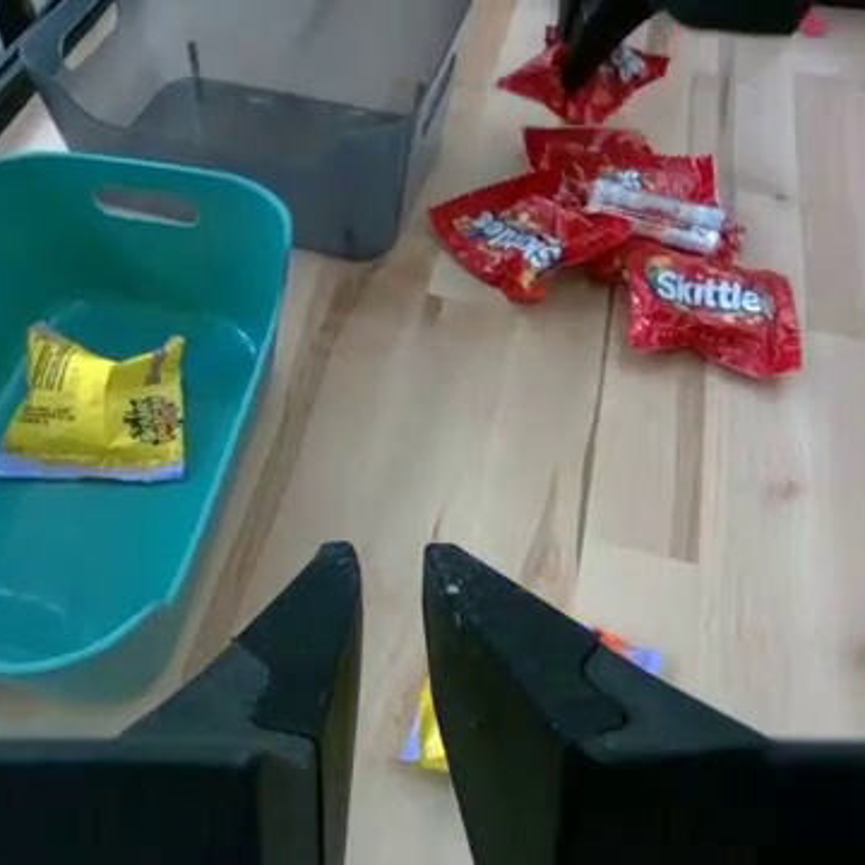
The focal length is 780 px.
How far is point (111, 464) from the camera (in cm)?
32.0
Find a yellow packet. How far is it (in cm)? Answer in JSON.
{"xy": [99, 419], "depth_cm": 31.3}
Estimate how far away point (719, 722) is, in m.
0.061
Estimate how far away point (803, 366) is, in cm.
34.6
